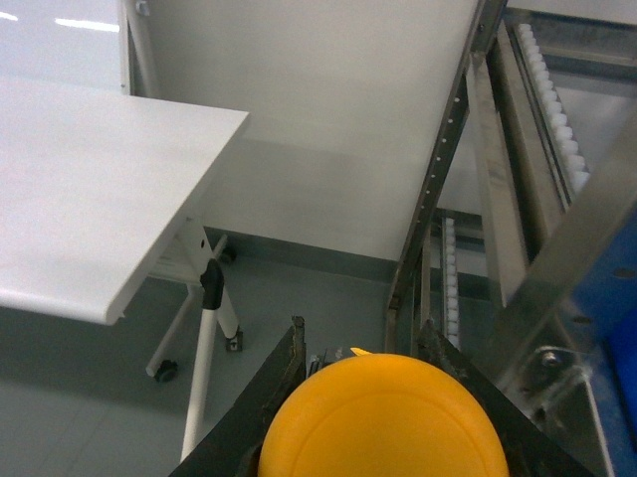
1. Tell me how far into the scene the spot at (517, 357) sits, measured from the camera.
approx. 14.0 in
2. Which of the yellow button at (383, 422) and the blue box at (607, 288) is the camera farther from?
the blue box
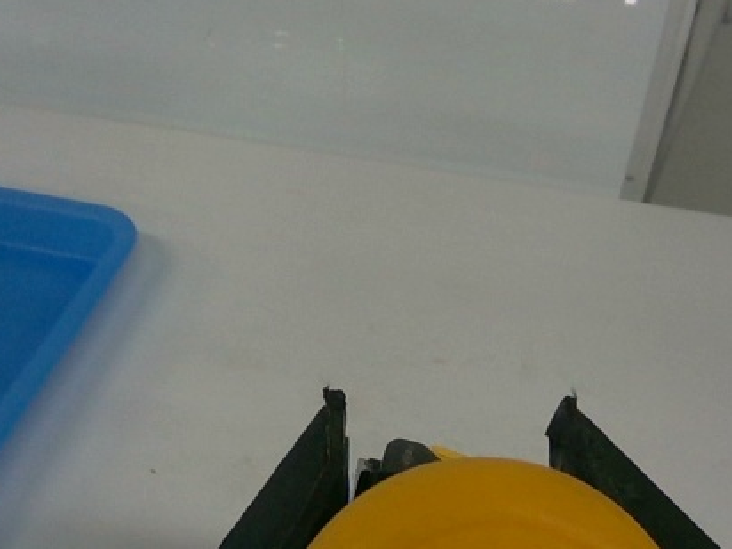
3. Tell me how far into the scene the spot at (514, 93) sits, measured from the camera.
approx. 22.6 in
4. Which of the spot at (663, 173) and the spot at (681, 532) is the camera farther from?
the spot at (663, 173)
